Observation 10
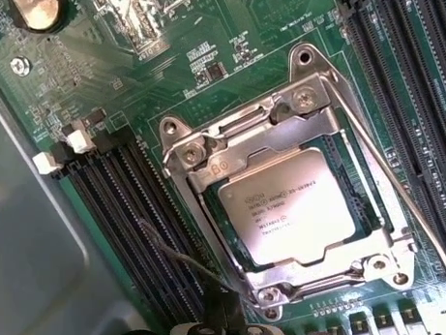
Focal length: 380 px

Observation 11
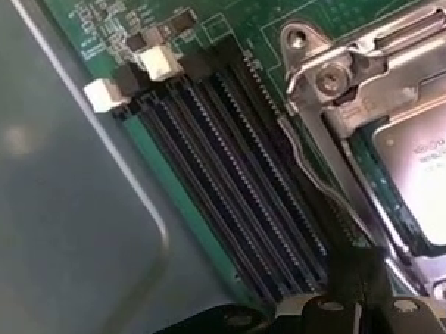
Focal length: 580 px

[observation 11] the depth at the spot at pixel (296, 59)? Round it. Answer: 15 cm
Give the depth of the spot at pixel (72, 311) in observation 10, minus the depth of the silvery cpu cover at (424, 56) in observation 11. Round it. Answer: 2 cm
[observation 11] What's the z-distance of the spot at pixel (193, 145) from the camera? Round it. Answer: 17 cm
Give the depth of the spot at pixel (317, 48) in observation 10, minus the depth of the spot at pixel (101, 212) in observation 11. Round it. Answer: -3 cm
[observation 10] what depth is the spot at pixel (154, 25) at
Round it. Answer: 14 cm
